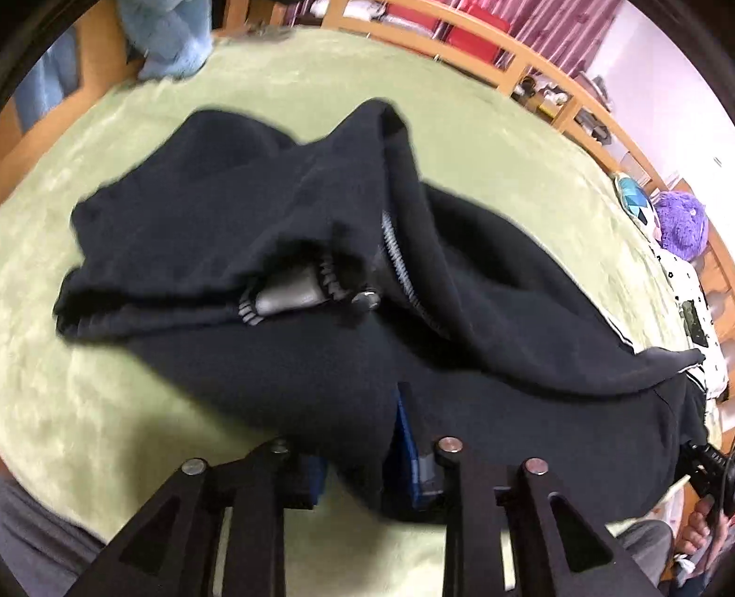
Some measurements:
The depth at the green blanket seen at (134, 414) is 0.10 meters.
Between point (188, 407) and point (467, 205), the one that comes first in depth is point (188, 407).
The distance between the lens and point (415, 140) is 0.34 meters.
